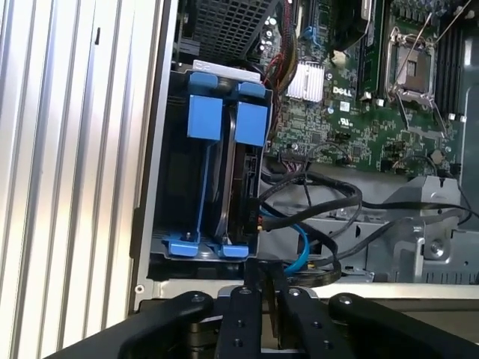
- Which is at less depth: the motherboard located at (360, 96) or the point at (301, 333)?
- The point at (301, 333) is closer.
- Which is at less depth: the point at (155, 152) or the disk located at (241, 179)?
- The point at (155, 152) is closer.
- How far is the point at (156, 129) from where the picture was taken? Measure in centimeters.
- 16.2 cm, roughly.
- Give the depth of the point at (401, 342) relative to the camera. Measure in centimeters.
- Looks like 9.0 cm.
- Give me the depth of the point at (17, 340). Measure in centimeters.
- The depth is 27.8 cm.
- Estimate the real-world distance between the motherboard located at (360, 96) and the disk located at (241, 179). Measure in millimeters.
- My estimate is 245 mm.
